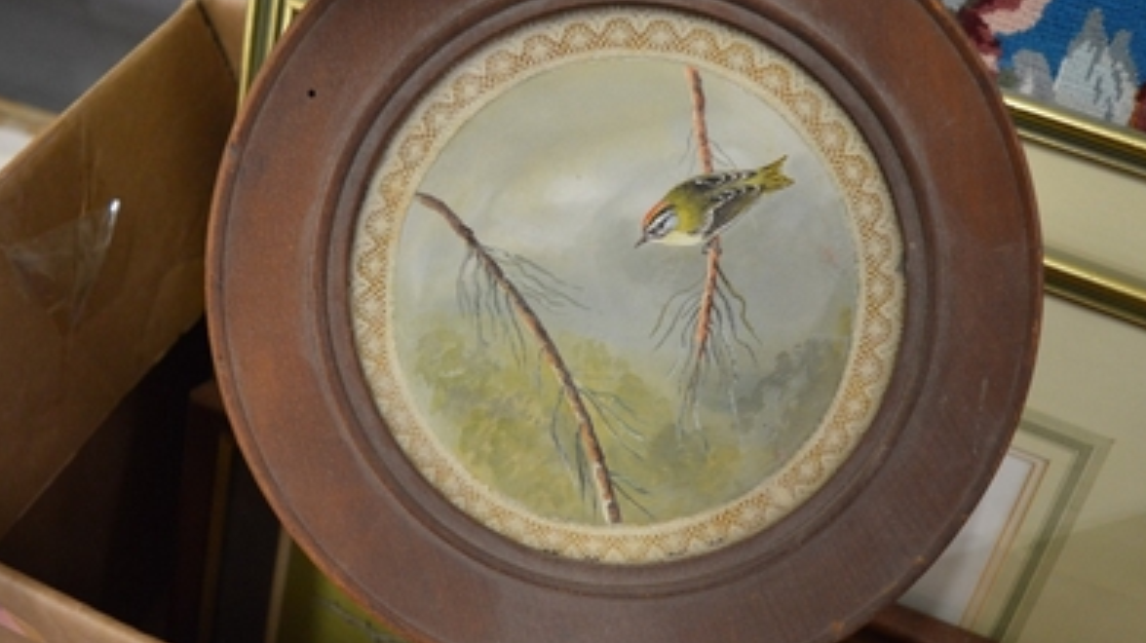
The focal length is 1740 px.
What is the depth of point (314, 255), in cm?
43.5
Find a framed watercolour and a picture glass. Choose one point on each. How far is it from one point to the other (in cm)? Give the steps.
Framed watercolour: at (612, 322), depth ≈ 44.7 cm
Picture glass: at (627, 287), depth ≈ 44.3 cm
Difference in the image plane ≈ 1.0 cm
Depth difference = 44.7 − 44.3 = 0.4 cm
Total distance = √(difference in the image plane² + depth difference²) = √(1.0² + 0.4²) = 1.1 cm
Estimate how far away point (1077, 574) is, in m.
0.614
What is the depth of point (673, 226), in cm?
43.7
